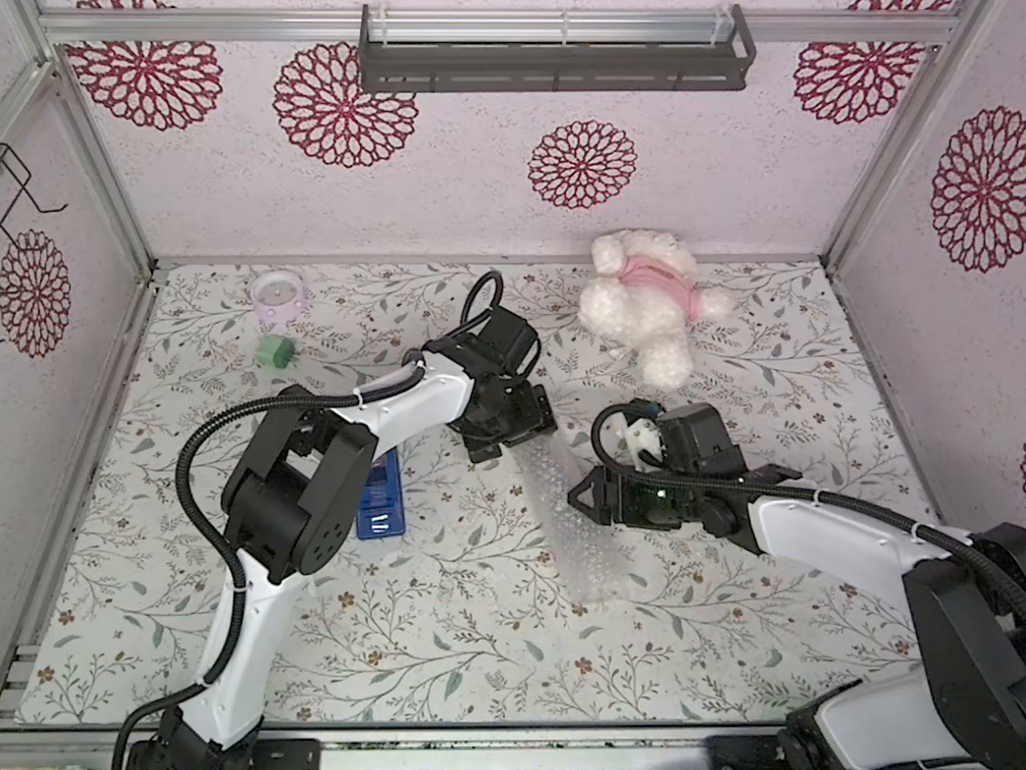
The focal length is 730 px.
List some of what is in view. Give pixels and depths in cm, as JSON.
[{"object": "white teddy bear pink shirt", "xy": [644, 309], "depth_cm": 105.4}]
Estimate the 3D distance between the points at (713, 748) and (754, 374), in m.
0.53
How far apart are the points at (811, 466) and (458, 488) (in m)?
0.48
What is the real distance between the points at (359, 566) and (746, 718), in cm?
46.9
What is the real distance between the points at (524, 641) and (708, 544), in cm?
26.7
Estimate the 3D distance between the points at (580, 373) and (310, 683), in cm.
55.7
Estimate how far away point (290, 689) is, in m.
0.81
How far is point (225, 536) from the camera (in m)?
0.59
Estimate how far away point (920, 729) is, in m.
0.54
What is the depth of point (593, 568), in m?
0.84
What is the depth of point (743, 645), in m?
0.84
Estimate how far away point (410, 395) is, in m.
0.66
